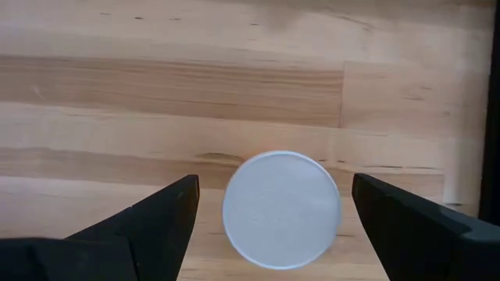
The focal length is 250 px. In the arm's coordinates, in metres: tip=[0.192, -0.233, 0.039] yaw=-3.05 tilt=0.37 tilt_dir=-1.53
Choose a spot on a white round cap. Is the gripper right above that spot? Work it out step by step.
White round cap: at (282, 210)
Where the gripper would land: (280, 182)
Gap right in the picture ≈ -0.001 m
Gap up in the picture ≈ -0.008 m
Picture right, in the arm's axes = (cos(yaw), sin(yaw)) = (cos(-3.05), sin(-3.05)) = (-0.996, -0.091)
Picture up, in the arm's axes = (-sin(yaw), cos(yaw)) = (0.091, -0.996)
Move = gap right × picture right + gap up × picture up = -0.001 × (-0.996, -0.091) + (-0.008) × (0.091, -0.996) = (0.000, 0.008) m
Goal = tip + move = (0.192, -0.233) + (0.000, 0.008) = (0.192, -0.225) m
Length of the move = √(0.000² + 0.008²) = 0.008 m
Lined up (within 0.02 m)? 0.008 < 0.02, so yes
